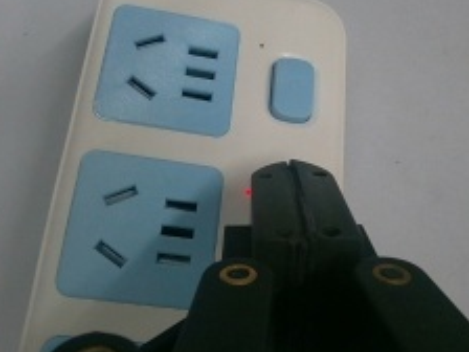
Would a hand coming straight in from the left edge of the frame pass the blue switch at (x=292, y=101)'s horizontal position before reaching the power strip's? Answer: no
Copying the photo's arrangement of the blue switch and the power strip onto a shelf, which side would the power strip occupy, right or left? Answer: left
